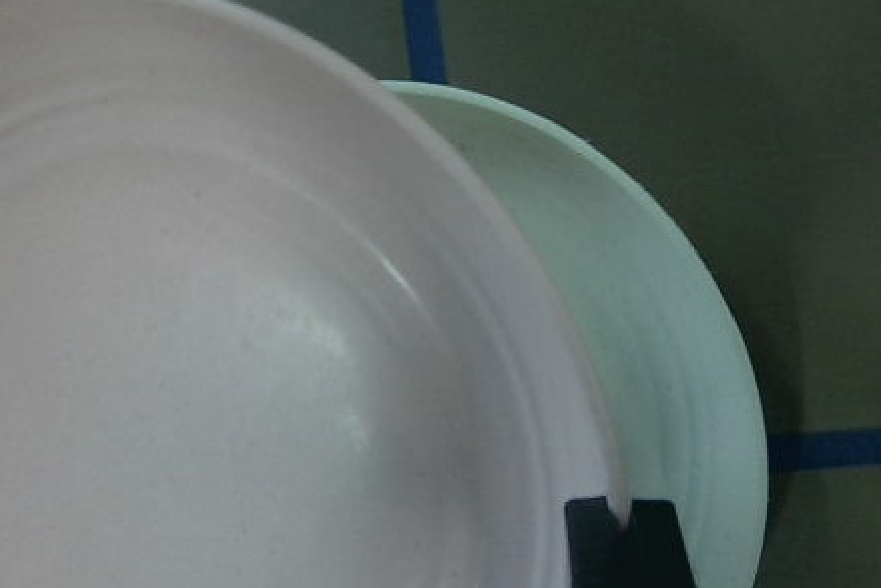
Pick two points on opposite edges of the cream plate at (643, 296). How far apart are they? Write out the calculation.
Actual size ≈ 12.3 cm
Edge pixels: (503, 103), (762, 535)
Size in pixels = √((762 - 503)² + (535 - 103)²) = 504 px
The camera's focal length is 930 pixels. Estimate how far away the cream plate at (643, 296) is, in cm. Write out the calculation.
Depth = focal length · actual size / size in pixels = 930 · 12.3 / 504 = 22.7 cm
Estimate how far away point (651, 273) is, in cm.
23.9
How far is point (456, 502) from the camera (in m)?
0.174
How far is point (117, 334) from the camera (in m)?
0.175
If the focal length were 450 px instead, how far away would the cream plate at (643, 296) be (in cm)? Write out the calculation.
Depth = focal length · actual size / size in pixels = 450 · 12.3 / 504 = 11.0 cm
